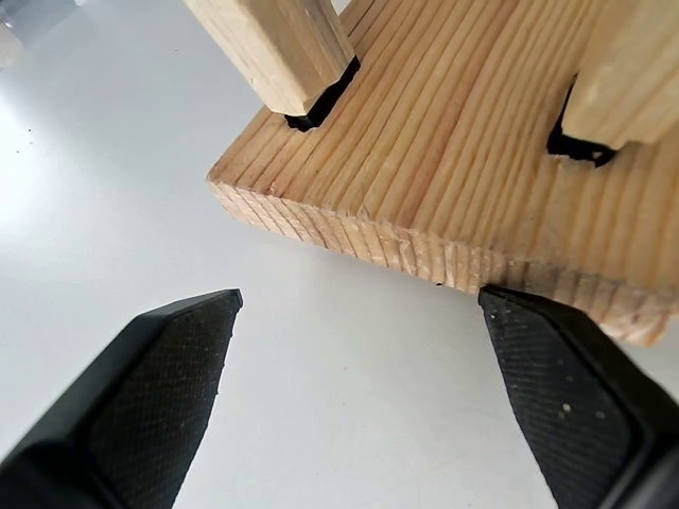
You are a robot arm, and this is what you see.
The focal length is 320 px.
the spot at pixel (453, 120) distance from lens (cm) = 10.9
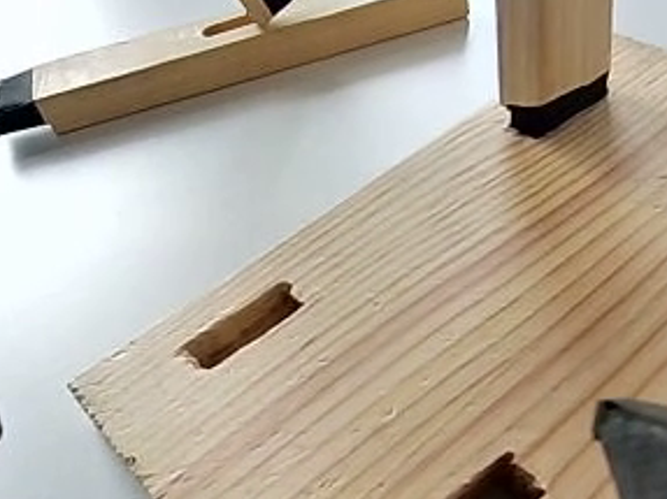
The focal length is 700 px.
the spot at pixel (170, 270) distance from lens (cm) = 26.2
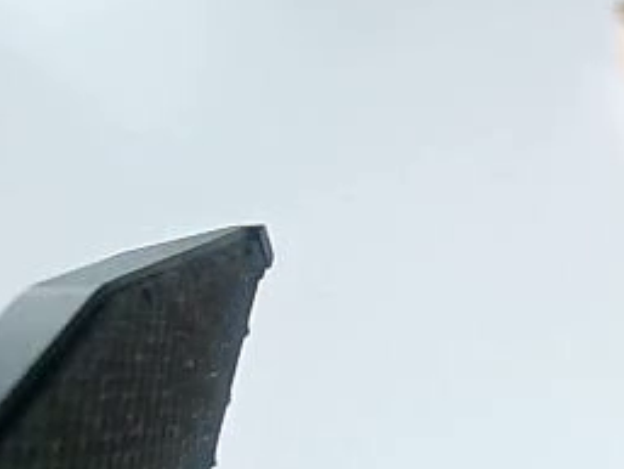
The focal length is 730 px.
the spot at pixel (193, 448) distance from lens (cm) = 9.1
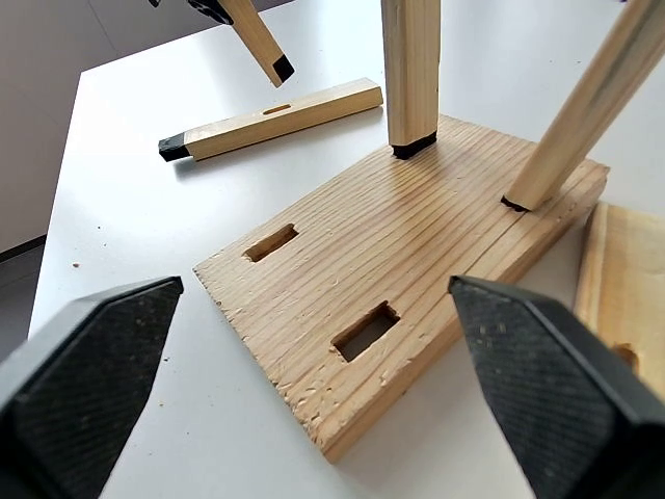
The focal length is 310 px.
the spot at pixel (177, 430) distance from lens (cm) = 16.1
